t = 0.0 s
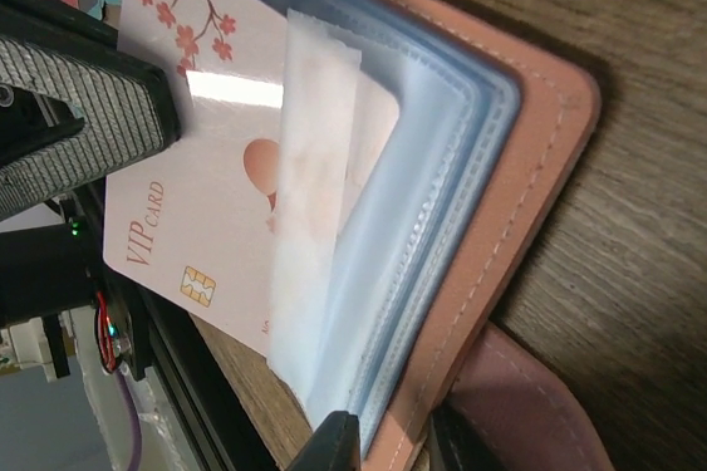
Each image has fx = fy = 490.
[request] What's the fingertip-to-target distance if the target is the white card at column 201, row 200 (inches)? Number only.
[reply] 2.6
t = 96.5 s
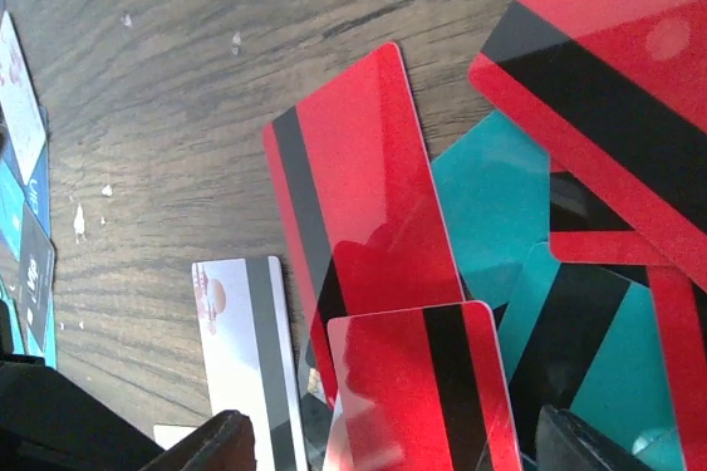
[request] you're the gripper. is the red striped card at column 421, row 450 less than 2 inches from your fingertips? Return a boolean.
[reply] True
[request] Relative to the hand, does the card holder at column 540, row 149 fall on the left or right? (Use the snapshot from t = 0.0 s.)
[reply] right
